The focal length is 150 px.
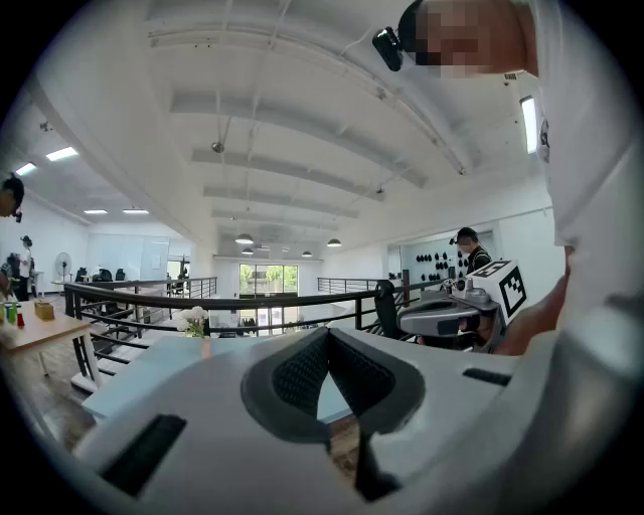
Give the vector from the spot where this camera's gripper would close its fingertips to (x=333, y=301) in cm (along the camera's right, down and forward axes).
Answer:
(7.9, 39.7, 129.8)

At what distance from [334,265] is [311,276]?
115.4 centimetres

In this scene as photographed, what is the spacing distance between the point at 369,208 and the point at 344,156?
285.4 cm

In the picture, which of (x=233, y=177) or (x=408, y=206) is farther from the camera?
(x=408, y=206)

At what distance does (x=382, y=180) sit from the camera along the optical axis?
387.9 centimetres

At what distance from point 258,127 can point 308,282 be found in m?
5.680

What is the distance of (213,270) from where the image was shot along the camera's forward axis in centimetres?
607.4

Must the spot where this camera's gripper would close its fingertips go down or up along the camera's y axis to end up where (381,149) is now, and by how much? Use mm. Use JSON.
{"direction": "up", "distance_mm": 2270}

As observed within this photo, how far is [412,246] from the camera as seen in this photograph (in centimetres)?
581.1

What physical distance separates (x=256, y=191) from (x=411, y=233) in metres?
4.882

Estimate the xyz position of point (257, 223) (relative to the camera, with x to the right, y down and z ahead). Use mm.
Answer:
(-2904, -1313, 6180)

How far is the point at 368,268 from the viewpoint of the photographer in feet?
18.261

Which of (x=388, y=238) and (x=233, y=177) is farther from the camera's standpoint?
(x=388, y=238)

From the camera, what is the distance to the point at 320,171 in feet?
12.039

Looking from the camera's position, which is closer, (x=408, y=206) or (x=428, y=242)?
(x=408, y=206)

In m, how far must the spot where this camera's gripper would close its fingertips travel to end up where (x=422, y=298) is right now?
1.919

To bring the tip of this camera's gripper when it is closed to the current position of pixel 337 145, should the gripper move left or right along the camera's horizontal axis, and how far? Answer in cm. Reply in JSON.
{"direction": "right", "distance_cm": 23.1}

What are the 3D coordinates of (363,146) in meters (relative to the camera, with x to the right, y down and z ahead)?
(0.798, -2.195, 2.661)

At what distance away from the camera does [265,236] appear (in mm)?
6436

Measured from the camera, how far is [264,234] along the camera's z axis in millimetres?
6415

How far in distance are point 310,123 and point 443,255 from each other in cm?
575.0

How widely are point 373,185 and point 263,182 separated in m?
3.209

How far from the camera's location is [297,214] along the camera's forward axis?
575.2 centimetres

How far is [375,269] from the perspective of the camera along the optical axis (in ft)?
17.472

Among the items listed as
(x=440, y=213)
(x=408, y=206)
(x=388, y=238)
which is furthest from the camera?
(x=388, y=238)

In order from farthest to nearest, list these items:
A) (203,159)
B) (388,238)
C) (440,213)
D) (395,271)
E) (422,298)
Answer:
(395,271) → (388,238) → (440,213) → (203,159) → (422,298)

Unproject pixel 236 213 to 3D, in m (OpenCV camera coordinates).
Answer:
(-3.324, -1.540, 5.221)
